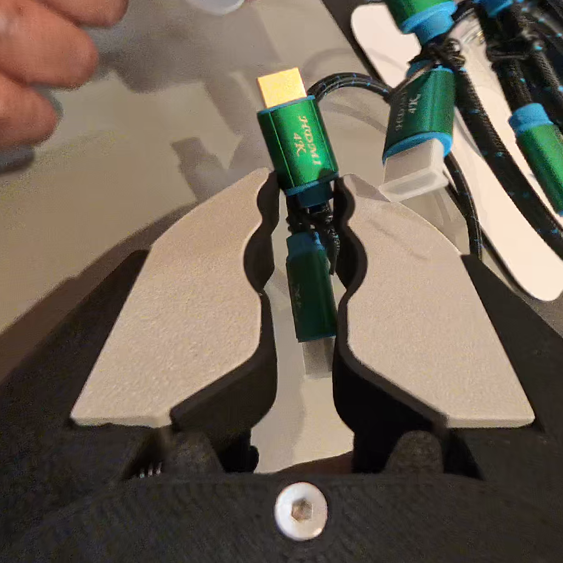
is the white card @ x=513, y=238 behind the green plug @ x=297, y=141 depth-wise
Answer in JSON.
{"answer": true}
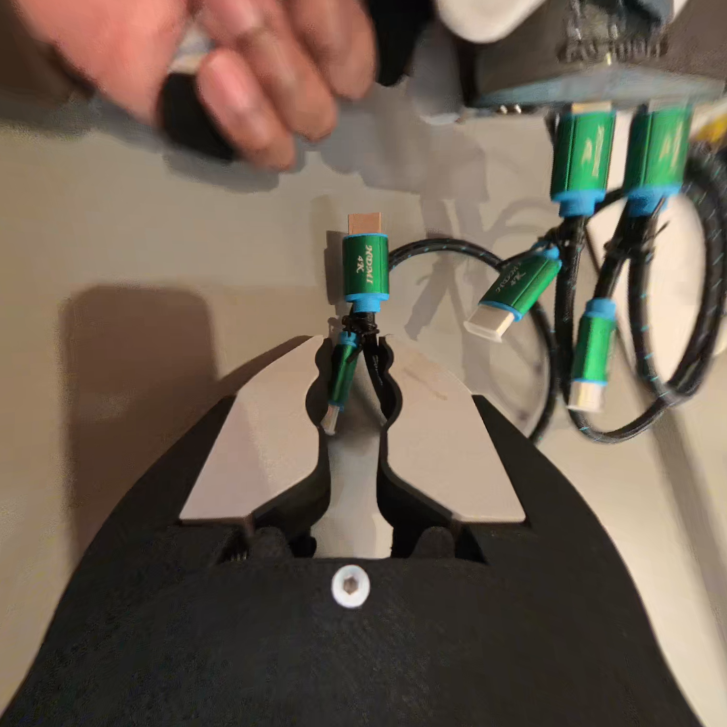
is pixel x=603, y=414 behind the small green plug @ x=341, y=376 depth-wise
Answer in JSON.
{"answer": true}
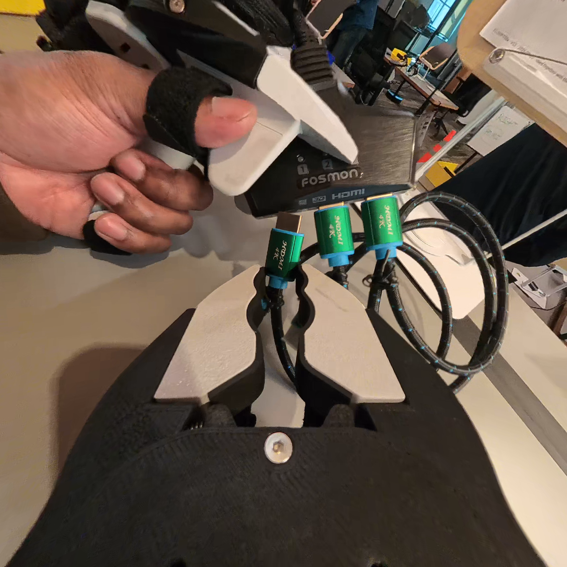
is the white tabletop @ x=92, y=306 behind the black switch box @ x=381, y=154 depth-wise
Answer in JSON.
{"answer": true}
